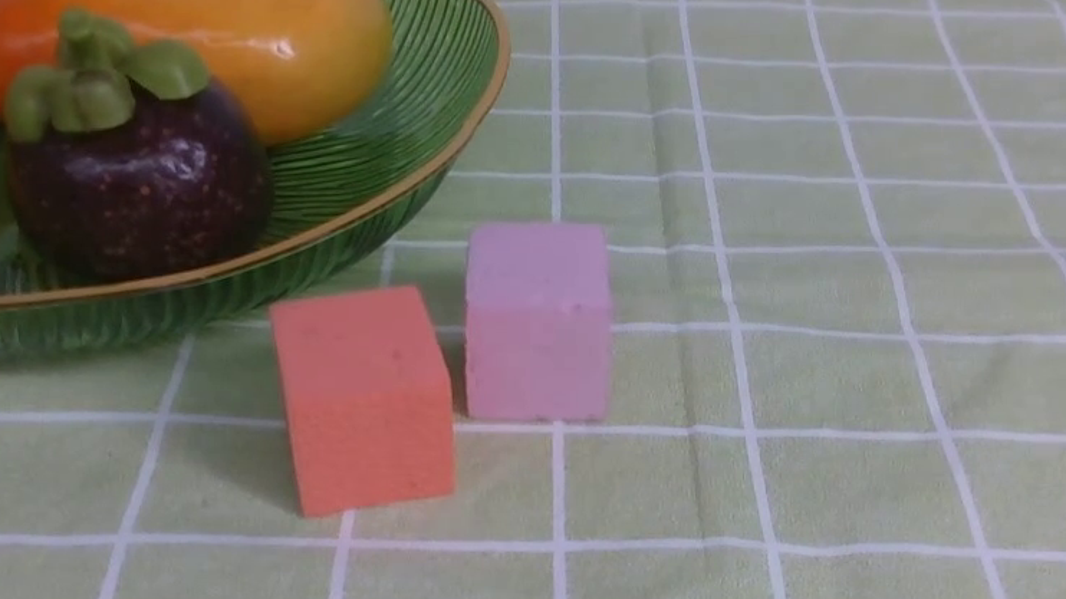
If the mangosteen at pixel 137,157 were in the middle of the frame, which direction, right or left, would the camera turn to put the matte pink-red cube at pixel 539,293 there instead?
right
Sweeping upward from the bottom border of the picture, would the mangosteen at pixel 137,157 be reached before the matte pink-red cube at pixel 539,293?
no
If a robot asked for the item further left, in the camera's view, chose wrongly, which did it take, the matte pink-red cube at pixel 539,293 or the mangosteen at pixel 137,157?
the matte pink-red cube
